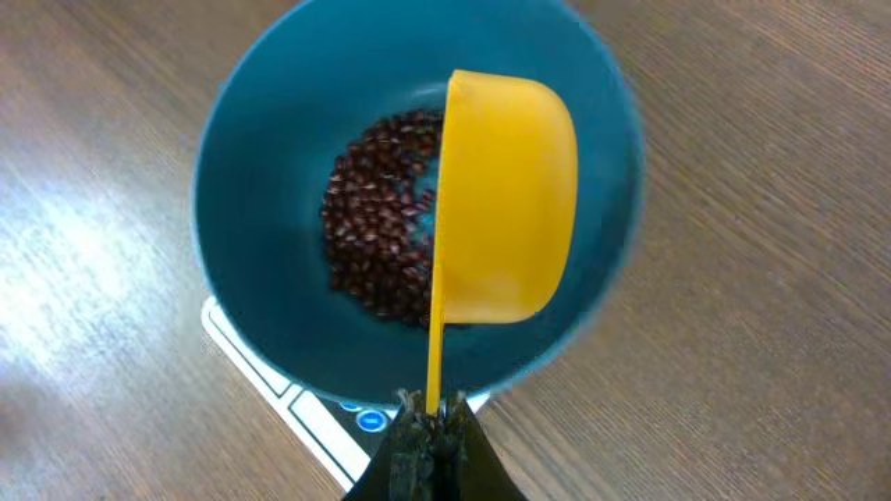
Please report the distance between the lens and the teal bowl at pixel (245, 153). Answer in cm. 19.7 centimetres
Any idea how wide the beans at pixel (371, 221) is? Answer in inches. 2.1 inches
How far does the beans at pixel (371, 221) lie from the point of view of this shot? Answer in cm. 22.4 centimetres
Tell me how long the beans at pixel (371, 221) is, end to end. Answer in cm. 10.1 centimetres
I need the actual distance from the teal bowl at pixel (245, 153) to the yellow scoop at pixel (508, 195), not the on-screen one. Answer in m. 0.143 metres
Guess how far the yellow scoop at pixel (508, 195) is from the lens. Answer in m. 0.099 metres
